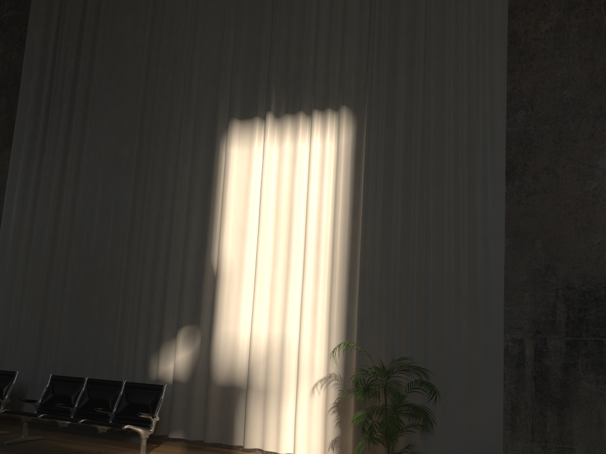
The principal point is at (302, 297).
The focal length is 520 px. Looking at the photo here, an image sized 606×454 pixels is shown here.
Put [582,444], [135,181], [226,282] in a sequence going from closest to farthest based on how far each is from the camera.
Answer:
[582,444] < [226,282] < [135,181]

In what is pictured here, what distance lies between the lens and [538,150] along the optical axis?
19.3 ft

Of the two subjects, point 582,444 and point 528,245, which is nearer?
point 582,444

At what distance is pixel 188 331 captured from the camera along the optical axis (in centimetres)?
702

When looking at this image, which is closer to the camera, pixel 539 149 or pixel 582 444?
pixel 582 444

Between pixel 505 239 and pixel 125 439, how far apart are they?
4.88m

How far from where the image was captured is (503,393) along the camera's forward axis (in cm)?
569

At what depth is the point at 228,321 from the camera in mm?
6829

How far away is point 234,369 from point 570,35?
5.58 meters

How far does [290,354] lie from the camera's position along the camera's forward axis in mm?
6459

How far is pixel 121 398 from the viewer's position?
249 inches

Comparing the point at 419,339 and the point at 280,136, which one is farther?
the point at 280,136

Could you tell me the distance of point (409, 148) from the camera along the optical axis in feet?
20.4

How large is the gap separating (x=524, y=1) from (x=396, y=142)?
7.21 feet

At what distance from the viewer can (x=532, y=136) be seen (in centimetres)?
591

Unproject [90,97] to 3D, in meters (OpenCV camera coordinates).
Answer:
(-3.36, -3.16, 8.23)

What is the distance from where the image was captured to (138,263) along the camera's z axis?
24.5 feet

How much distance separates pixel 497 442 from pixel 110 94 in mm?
7309

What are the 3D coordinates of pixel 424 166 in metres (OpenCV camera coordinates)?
(1.43, -1.53, 6.10)

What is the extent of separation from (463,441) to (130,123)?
641 cm

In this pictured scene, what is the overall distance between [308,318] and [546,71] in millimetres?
3965

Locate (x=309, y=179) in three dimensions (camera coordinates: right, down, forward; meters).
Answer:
(0.09, -1.50, 6.63)

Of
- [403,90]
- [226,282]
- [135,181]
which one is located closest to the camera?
[403,90]
